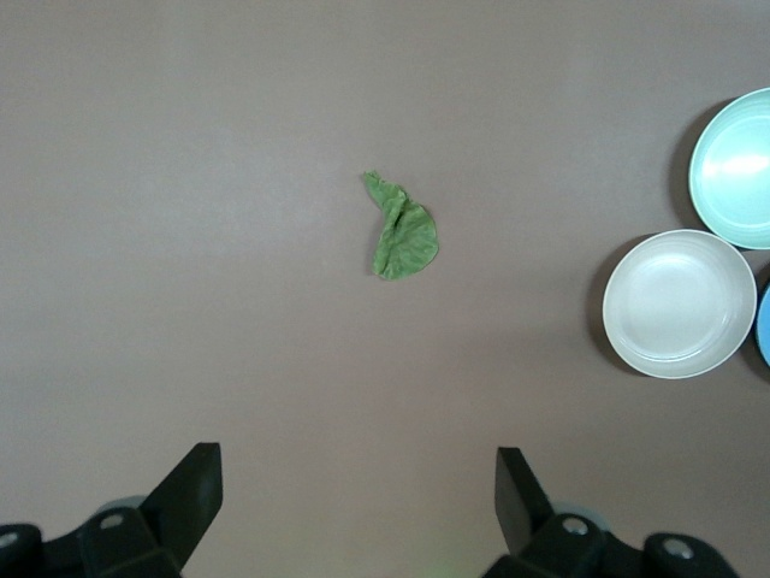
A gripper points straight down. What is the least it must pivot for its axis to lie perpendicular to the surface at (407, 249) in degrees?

5

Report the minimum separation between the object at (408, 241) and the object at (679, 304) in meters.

0.230

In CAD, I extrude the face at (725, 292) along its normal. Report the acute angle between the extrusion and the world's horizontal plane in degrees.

70

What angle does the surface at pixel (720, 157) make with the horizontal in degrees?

2

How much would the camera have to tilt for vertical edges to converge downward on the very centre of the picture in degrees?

8

